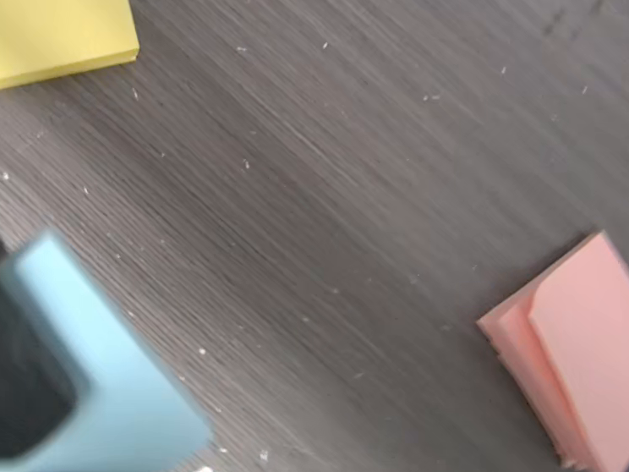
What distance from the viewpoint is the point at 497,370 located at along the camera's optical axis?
30.8 cm

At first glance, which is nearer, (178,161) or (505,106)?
(178,161)

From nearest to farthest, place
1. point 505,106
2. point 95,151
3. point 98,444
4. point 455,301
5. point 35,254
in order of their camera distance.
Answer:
1. point 35,254
2. point 98,444
3. point 95,151
4. point 455,301
5. point 505,106

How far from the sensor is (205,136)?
262 mm

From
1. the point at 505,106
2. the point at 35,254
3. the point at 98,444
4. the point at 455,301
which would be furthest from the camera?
the point at 505,106

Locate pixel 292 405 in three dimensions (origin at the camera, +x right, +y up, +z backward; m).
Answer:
(-0.013, -0.070, -0.267)

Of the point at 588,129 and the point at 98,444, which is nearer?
the point at 98,444

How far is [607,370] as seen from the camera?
1.024 feet

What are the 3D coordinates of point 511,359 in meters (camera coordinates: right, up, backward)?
(0.081, -0.051, -0.301)

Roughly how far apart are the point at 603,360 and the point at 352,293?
114 mm

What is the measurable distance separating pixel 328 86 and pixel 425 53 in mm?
54

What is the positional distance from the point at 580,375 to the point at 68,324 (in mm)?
269

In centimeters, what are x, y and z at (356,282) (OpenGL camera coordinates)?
(1.5, -1.9, -28.5)

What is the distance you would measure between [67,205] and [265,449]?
0.436ft

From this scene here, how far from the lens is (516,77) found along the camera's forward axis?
32.8 cm

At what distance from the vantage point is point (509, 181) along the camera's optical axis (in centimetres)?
32.1

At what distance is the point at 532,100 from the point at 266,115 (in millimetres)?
138

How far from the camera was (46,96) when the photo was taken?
234mm

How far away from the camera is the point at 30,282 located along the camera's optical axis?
74 mm

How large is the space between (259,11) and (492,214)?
14.5 centimetres

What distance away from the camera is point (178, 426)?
3.96 inches

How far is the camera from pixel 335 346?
278mm

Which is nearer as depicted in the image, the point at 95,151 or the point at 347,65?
the point at 95,151
